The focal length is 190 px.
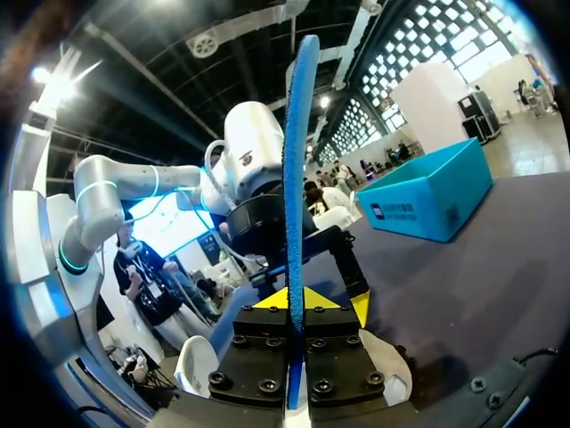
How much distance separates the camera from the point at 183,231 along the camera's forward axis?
162.8 centimetres

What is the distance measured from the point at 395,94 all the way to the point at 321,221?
544.5cm

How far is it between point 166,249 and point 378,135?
7.623 metres

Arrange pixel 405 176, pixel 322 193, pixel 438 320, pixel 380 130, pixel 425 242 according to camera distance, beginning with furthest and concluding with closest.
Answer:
pixel 380 130 → pixel 322 193 → pixel 405 176 → pixel 425 242 → pixel 438 320

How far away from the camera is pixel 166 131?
12.891 ft

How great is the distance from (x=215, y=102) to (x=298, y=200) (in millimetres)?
5965

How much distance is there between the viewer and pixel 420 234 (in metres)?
0.369

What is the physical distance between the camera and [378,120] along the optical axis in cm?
622.7

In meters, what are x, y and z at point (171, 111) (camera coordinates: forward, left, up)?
(3.576, 3.403, 2.920)

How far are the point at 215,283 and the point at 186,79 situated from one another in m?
4.983

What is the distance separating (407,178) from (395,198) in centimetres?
33.2

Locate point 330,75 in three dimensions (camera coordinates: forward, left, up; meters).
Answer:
(5.234, -1.200, 5.191)

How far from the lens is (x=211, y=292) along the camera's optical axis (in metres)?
3.210

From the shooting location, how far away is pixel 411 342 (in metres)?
0.162

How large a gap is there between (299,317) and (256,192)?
18.1 cm

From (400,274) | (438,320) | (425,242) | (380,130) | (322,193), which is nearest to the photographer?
(438,320)

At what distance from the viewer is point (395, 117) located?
5458 mm

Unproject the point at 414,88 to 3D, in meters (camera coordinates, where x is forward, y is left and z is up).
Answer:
(3.404, -3.166, 3.533)

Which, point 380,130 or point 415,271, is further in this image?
point 380,130

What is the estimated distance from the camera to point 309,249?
0.201 meters

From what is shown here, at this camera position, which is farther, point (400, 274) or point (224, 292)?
point (224, 292)

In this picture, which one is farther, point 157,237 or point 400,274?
point 157,237

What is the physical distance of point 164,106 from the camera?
128.40 inches
